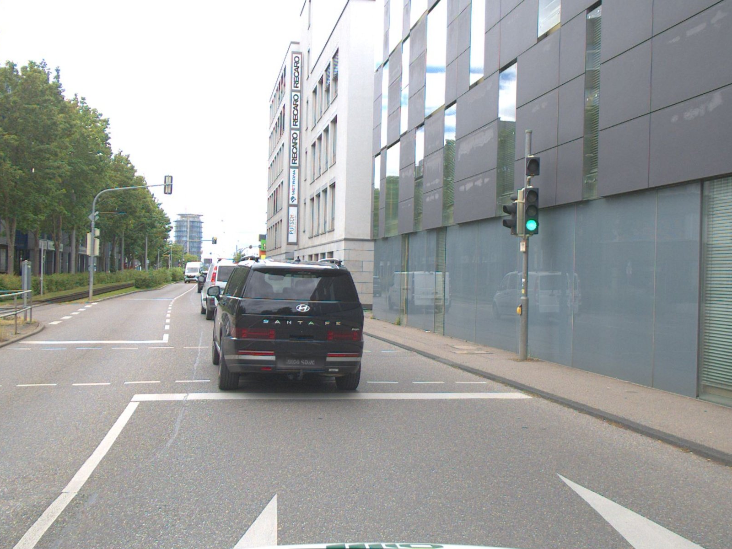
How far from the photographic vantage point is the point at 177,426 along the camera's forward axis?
24.9ft

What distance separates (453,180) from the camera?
2051 cm

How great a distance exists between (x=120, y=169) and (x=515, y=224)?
69.6 meters

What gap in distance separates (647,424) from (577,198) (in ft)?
19.8

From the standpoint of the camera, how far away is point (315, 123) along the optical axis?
49184mm

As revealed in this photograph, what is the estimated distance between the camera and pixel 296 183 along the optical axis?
54.6 m

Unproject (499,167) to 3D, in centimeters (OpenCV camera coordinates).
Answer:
(303, -232, 1683)

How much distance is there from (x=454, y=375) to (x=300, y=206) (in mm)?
43495

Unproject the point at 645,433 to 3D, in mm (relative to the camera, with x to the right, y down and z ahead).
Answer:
(2884, 1559, 7722)

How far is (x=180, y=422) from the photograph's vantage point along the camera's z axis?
25.6 feet

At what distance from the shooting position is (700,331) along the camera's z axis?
10189 millimetres

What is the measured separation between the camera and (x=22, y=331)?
18663mm

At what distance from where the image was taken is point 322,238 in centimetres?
4339

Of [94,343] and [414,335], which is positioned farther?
[414,335]

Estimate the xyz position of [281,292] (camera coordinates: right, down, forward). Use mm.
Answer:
(-1012, 199, 8821)

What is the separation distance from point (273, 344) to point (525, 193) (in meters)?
7.73

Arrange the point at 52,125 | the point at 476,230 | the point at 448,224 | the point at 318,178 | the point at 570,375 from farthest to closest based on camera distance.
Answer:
the point at 318,178 → the point at 52,125 → the point at 448,224 → the point at 476,230 → the point at 570,375

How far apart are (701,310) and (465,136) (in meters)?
10.0

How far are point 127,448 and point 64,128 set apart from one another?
1546 inches

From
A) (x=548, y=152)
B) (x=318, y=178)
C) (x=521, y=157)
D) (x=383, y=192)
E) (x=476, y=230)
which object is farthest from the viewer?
(x=318, y=178)

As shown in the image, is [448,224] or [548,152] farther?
[448,224]

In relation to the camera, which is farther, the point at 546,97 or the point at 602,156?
the point at 546,97

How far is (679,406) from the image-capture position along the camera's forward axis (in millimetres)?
9326
